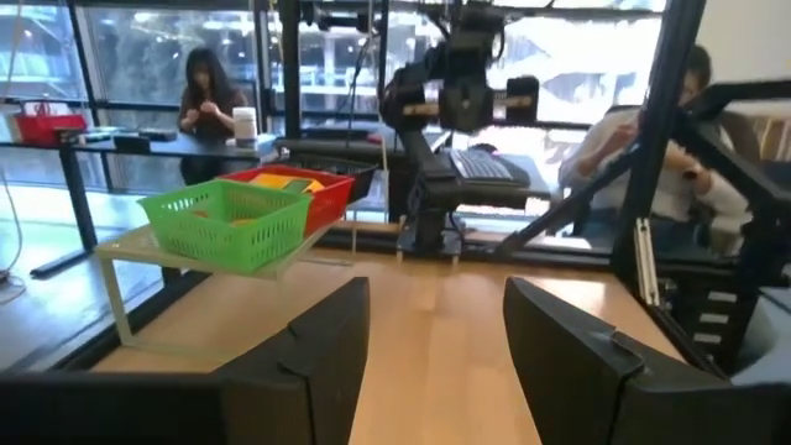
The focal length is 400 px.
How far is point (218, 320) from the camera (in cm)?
55.9
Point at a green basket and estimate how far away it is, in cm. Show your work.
Pixel: (190, 214)
Endpoints: (144, 211), (302, 238)
Apparent size = √((302 - 144)² + (238 - 211)²) = 160 px
True size ≈ 16.7 cm
Depth = focal length · true size / apparent size = 400 · 16.7 / 160 = 41.8 cm
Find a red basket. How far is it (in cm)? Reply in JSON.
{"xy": [328, 204], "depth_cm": 51.8}
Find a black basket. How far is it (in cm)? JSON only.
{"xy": [317, 161], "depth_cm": 114.4}
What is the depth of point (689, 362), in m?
0.517
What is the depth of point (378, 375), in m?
0.470
